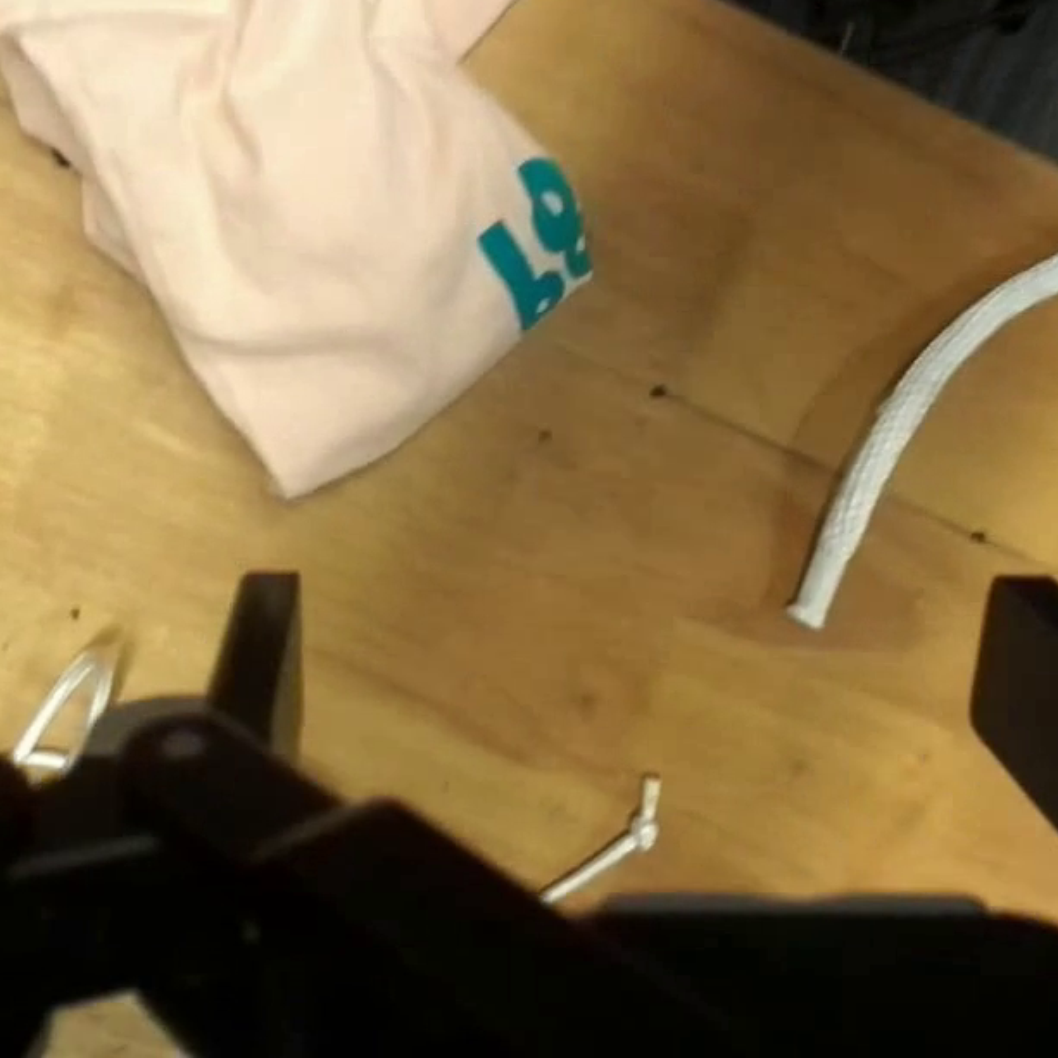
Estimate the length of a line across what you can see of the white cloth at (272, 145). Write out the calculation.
Physical span ≈ 17.3 cm
Endpoints: (102, 248), (511, 1)
Span in the image = √((511 - 102)² + (248 - 1)²) = 478 px
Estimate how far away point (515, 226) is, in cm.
42.9
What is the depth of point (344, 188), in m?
0.41
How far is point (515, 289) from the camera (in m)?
0.44
